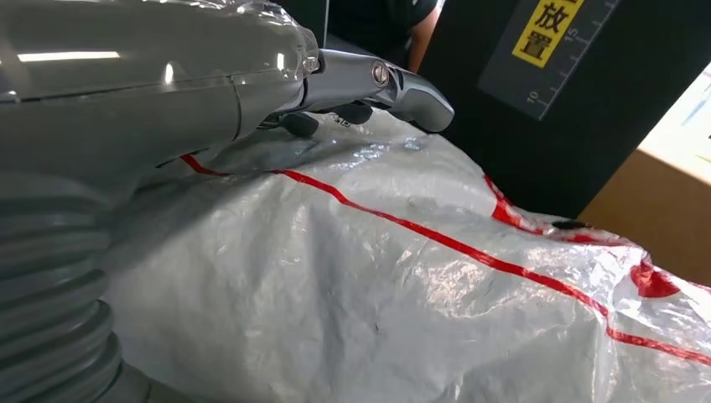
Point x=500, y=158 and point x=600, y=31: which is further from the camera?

Point x=500, y=158.

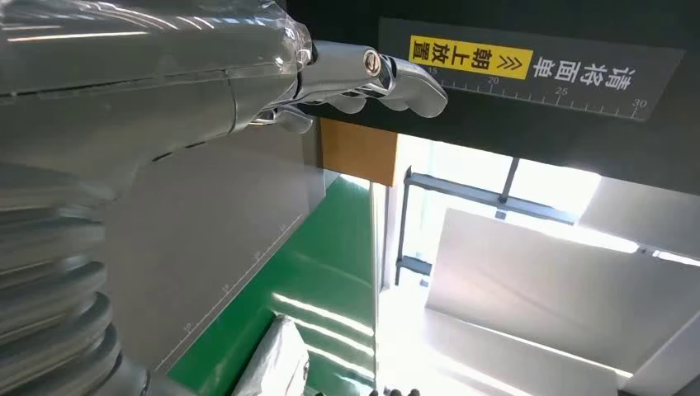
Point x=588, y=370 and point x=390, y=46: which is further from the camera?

Point x=588, y=370.

